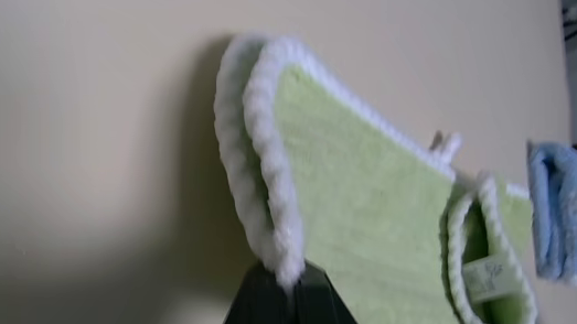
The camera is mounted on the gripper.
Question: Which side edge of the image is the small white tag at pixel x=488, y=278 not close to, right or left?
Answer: left

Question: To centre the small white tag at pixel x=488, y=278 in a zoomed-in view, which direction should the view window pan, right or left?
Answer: right

